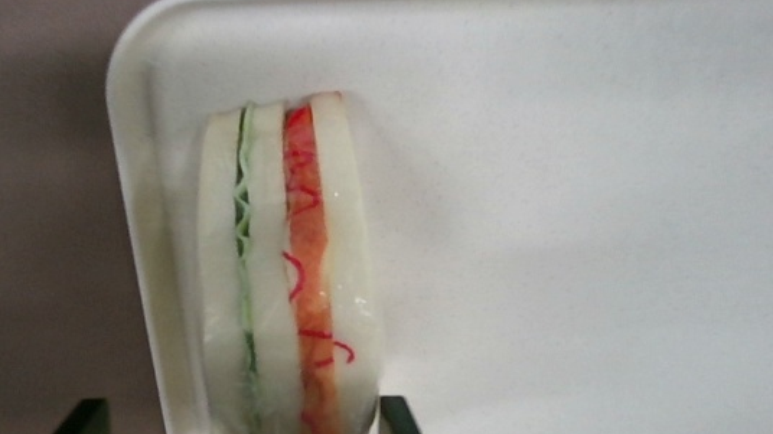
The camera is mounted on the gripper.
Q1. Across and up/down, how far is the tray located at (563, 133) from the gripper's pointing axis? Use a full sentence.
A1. The gripper should go 10.1 cm to the right and 8.0 cm up.

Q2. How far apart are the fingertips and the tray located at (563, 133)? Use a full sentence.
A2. The straight-line distance between the gripper tips and the tray located at (563, 133) is 13.9 cm.

